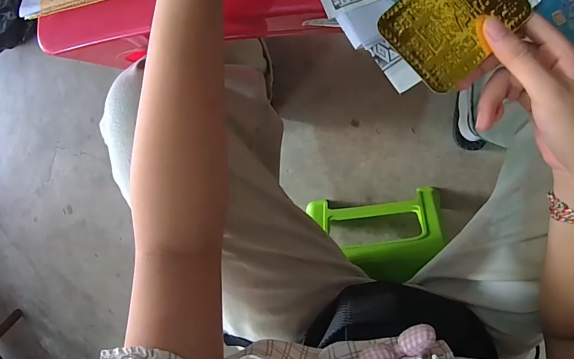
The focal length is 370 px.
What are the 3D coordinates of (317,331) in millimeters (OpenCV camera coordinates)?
(27, 160, 366)

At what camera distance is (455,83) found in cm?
21.9

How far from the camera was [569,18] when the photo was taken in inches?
7.75

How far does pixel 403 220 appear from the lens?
29.67 inches

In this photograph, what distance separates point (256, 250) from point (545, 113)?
263mm

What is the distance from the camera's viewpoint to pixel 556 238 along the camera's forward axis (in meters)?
0.247

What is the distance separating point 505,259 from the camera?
1.088 feet

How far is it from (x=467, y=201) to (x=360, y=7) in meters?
0.625

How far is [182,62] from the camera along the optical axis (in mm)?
209

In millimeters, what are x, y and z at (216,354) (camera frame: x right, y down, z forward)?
(-54, 122, 237)

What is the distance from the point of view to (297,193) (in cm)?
80.4

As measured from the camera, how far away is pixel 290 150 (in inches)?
30.78

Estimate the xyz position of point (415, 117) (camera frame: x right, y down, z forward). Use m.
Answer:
(0.257, -0.126, 0.707)

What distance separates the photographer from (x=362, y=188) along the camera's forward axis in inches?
30.46
